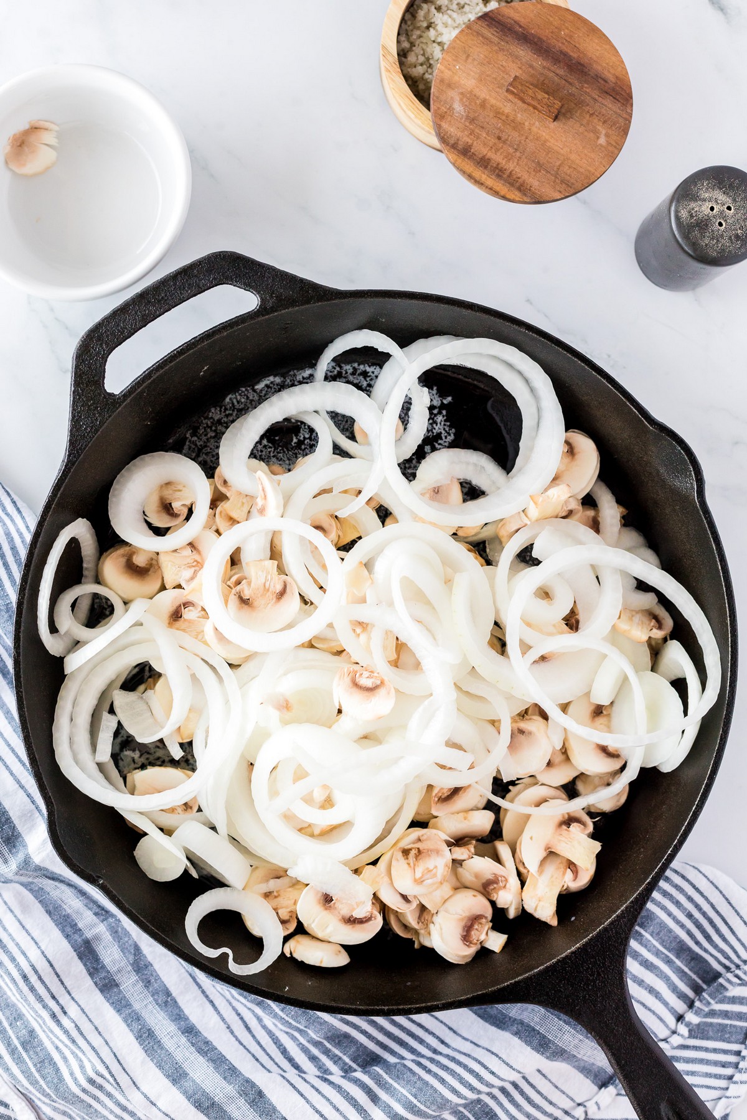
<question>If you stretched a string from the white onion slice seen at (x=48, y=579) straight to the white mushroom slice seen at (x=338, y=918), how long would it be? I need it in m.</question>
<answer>Approximately 0.195 metres</answer>
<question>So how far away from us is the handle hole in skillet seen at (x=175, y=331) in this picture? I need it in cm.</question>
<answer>Approximately 58.2 centimetres</answer>
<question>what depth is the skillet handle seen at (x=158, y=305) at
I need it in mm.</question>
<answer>Approximately 507 millimetres</answer>
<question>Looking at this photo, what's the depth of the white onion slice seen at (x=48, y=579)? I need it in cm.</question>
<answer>Approximately 51.6 centimetres</answer>
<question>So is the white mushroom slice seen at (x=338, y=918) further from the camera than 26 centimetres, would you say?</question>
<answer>Yes</answer>
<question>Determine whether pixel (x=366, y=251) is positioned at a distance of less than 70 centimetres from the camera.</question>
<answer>Yes</answer>
